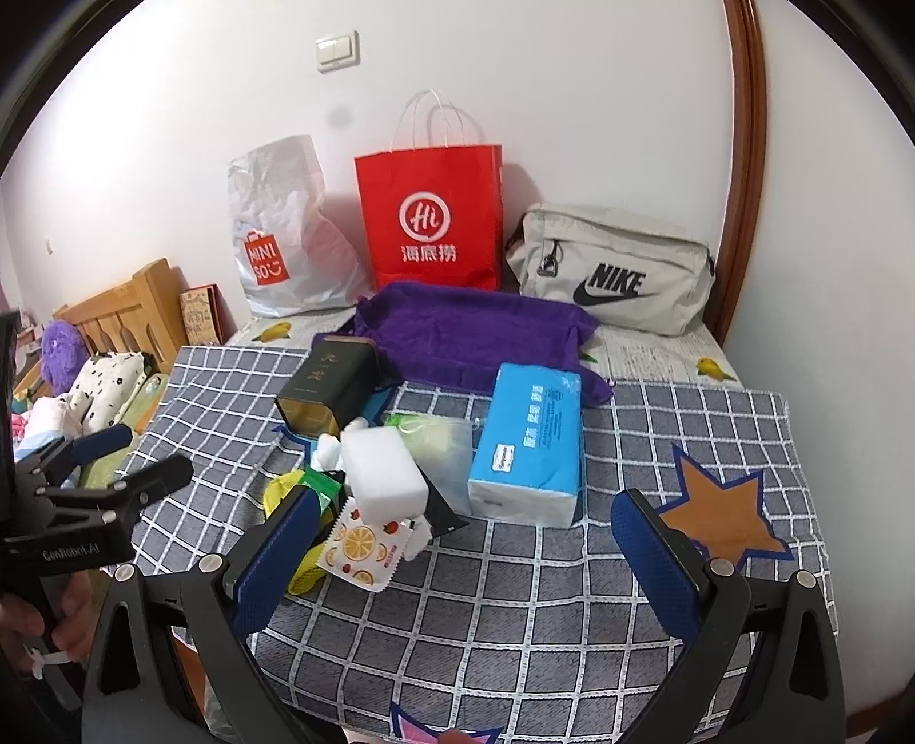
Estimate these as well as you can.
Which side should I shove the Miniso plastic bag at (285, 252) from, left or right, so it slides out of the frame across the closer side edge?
Right
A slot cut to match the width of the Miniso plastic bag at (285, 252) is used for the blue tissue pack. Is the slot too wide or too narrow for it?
Too wide
